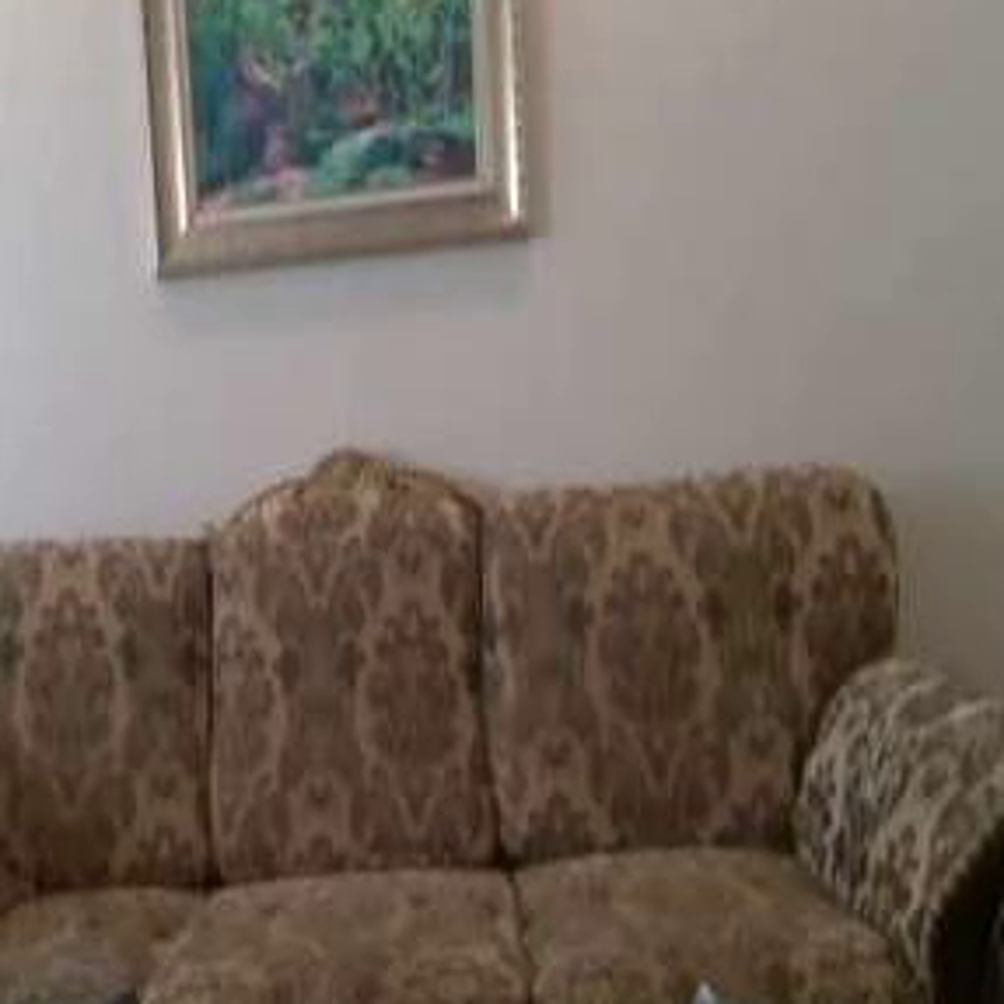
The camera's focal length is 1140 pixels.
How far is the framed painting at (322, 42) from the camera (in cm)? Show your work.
Physical span ≈ 77.0 cm
Edge pixels: (150, 52), (516, 31)
Span in pixels = sqrt((516 - 150)^2 + (52 - 31)^2) = 367 px
Distance from the camera = focal length * physical span / span in pixels = 1140 * 77.0 / 367 = 239.2 cm
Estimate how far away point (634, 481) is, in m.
2.38
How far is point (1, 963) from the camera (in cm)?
175.7
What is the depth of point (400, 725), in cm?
213.9
